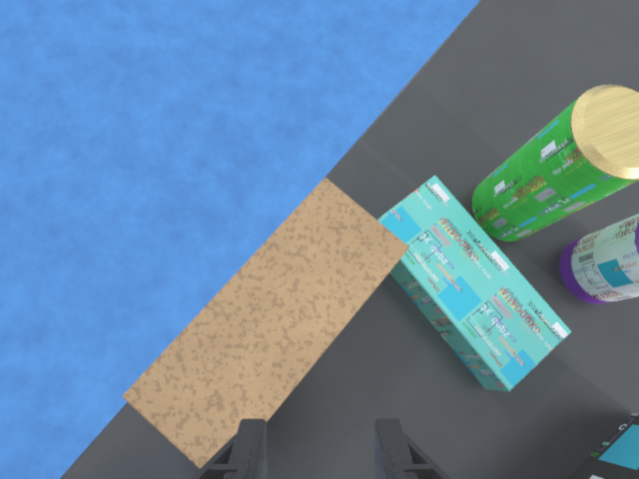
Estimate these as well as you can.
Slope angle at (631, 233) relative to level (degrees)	90
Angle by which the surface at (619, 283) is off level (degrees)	90
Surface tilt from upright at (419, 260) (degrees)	90
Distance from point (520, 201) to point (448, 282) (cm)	6.8
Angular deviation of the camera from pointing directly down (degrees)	16
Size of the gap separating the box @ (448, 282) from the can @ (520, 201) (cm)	1.7
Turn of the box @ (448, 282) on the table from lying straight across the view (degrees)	51
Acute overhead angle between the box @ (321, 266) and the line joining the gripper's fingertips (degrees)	50
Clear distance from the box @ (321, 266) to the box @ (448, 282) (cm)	0.7
